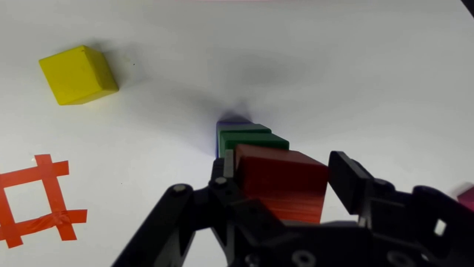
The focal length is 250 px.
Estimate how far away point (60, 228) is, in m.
0.331
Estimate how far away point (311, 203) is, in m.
0.146
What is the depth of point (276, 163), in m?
0.144
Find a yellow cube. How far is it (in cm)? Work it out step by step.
Position in the image: (76, 69)
Edge pixels: (50, 85), (107, 65)
Apparent span = sqrt((107 - 50)^2 + (85 - 65)^2) = 60 px
True span ≈ 6.4 cm
Distance = focal length * true span / apparent span = 250 * 6.4 / 60 = 26.7 cm
